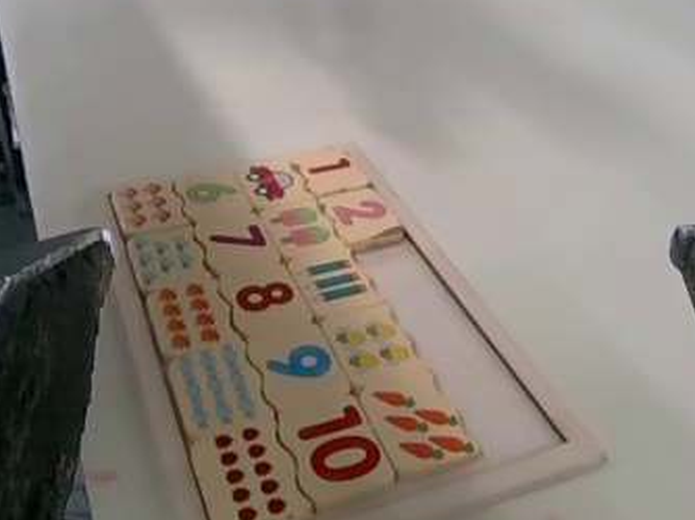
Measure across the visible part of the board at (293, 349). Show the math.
Real size ≈ 12.7 cm
Endpoints: (143, 399), (471, 291)
Apparent size = √((471 − 143)² + (399 − 291)²) = 345 px
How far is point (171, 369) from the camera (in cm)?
27.0
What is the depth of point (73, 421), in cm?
8.7
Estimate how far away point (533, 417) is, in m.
0.260
